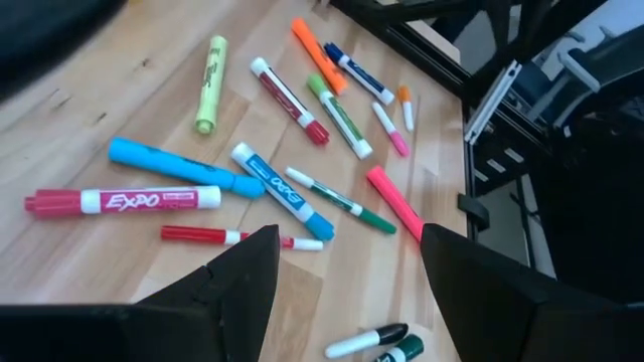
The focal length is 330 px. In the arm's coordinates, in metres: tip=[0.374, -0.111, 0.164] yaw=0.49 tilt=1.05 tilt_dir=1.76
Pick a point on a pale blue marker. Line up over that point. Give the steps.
Pale blue marker: pixel (182, 166)
Going straight down, the gripper lands at: (227, 335)
Error right in the image ≈ -0.063 m
Error up in the image ≈ 0.115 m
Image right, in the arm's axes = (cos(yaw), sin(yaw)) = (cos(0.49), sin(0.49)) = (0.882, 0.471)
Image up, in the arm's axes = (-sin(yaw), cos(yaw)) = (-0.471, 0.882)
Move = error right × image right + error up × image up = -0.063 × (0.882, 0.471) + 0.115 × (-0.471, 0.882) = (-0.110, 0.072) m
Goal = tip + move = (0.374, -0.111) + (-0.110, 0.072) = (0.264, -0.039) m
Length of the move = √((-0.110)² + 0.072²) = 0.131 m
Already lined up (within 0.02 m)? 0.131 ≥ 0.02, so no
